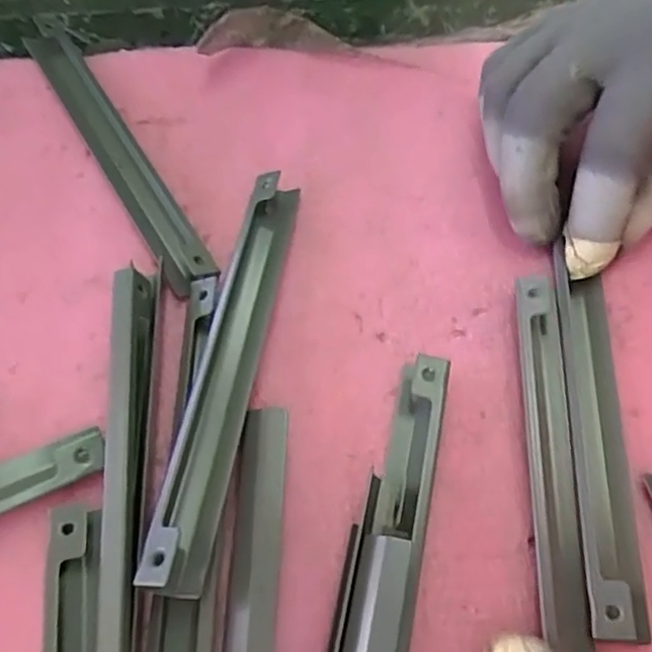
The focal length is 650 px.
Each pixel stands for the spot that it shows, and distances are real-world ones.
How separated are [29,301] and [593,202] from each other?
0.632 ft

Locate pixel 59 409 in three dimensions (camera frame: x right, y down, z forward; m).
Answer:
(-0.084, 0.026, 0.205)

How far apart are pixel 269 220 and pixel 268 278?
2.4 cm

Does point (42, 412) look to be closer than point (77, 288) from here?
Yes

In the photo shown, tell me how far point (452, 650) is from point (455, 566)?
0.02 meters

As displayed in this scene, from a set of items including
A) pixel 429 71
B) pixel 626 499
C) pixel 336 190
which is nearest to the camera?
pixel 626 499

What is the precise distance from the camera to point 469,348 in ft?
0.72

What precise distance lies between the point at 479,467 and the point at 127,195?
15.8 centimetres

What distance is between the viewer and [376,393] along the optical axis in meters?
0.21

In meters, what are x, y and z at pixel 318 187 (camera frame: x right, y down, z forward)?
(-0.003, -0.054, 0.253)

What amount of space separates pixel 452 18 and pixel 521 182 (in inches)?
5.25

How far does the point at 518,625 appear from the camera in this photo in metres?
0.18

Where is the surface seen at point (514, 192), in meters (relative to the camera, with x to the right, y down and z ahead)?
(0.065, -0.046, 0.223)

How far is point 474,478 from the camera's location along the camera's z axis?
20.0cm

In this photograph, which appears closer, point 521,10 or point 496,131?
point 496,131

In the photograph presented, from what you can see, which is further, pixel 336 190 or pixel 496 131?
pixel 336 190

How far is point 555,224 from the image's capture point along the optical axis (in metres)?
0.23

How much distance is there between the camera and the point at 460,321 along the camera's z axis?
225 mm

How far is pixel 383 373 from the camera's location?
215 millimetres

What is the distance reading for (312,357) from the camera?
0.717ft

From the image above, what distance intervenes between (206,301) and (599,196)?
13.3 cm

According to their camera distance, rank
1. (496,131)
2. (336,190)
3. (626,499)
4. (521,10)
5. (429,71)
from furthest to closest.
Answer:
(521,10) > (429,71) > (336,190) > (496,131) > (626,499)

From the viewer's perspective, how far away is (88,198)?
0.24m
